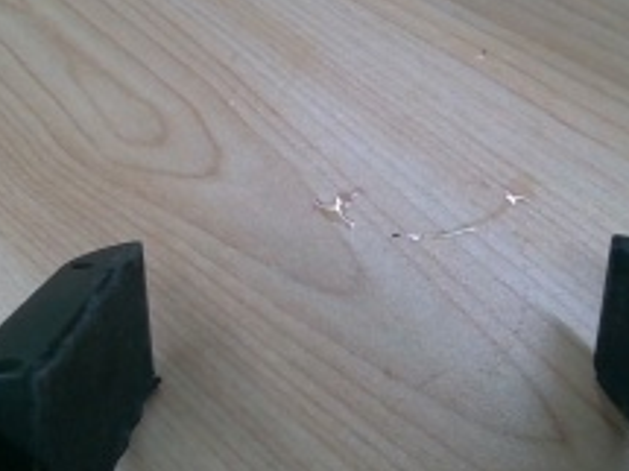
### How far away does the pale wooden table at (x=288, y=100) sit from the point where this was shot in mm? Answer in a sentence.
It's roughly 132 mm from the lens.

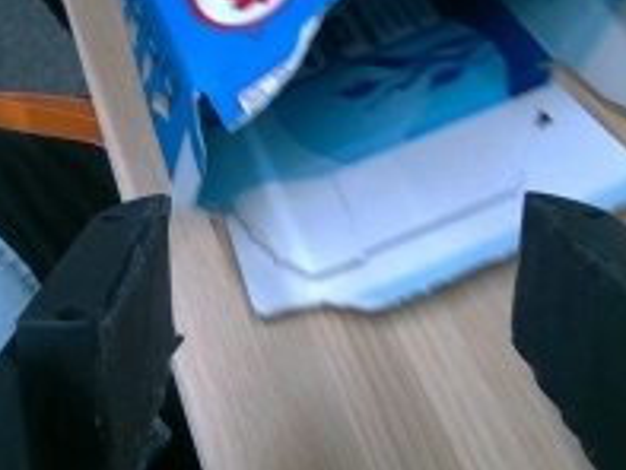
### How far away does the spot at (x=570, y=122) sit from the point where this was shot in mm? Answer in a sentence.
It's roughly 156 mm from the lens.

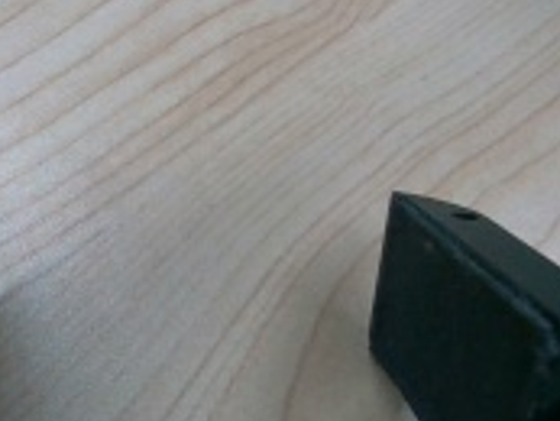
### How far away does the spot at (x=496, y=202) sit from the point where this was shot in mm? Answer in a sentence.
It's roughly 130 mm from the lens.

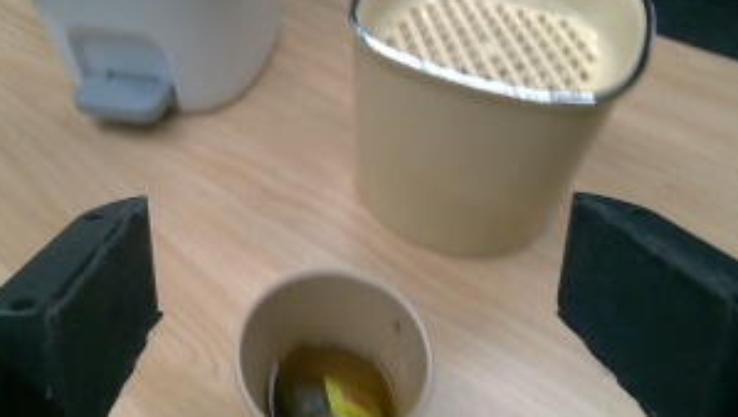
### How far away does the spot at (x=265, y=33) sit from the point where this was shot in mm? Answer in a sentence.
It's roughly 418 mm from the lens.

